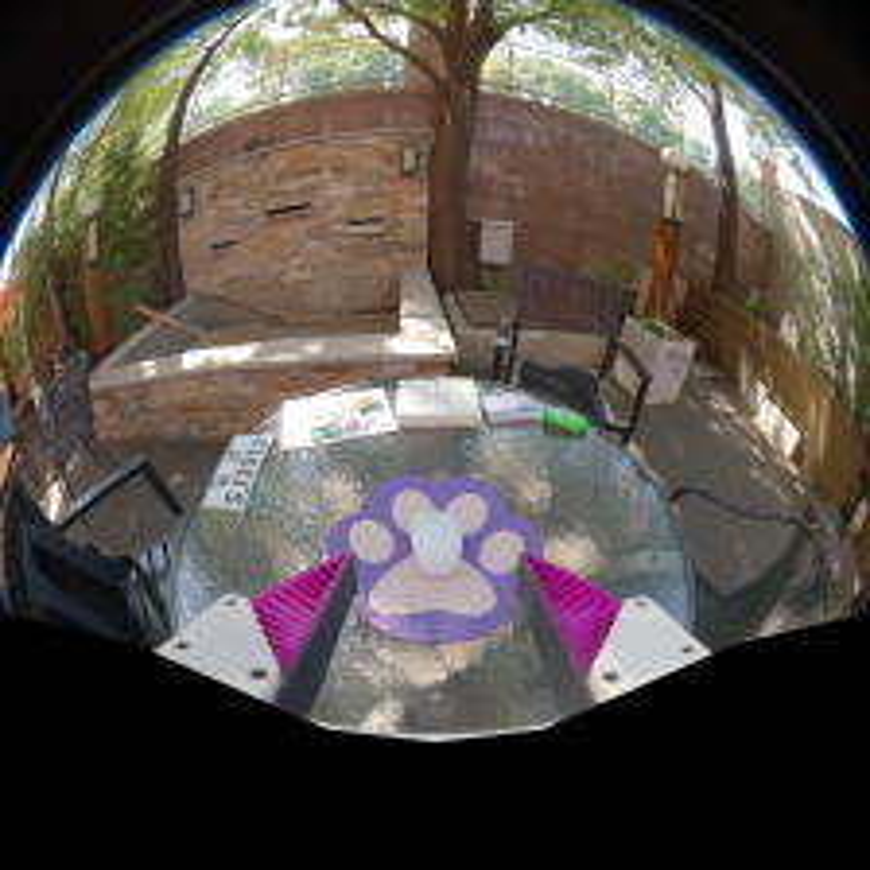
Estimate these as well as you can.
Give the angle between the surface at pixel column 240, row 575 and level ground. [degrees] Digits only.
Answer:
0
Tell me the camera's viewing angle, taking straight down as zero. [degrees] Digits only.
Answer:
51
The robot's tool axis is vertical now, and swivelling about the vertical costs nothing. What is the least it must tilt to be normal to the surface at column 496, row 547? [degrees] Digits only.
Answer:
1
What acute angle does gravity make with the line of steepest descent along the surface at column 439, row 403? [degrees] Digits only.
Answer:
87
